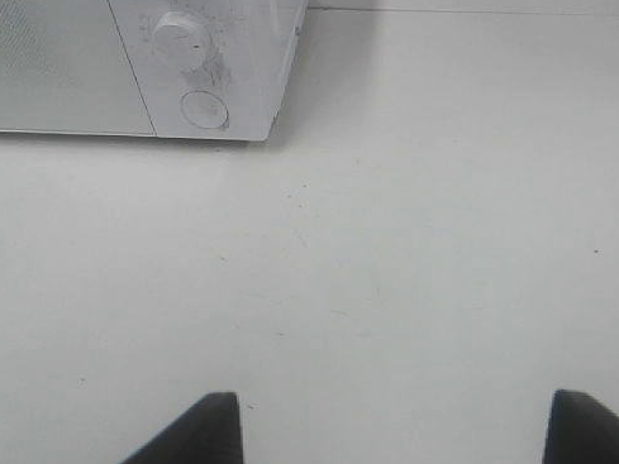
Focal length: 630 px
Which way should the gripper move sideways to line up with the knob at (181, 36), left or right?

left

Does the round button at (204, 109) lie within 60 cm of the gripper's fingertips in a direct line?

yes

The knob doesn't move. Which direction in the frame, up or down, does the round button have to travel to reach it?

up

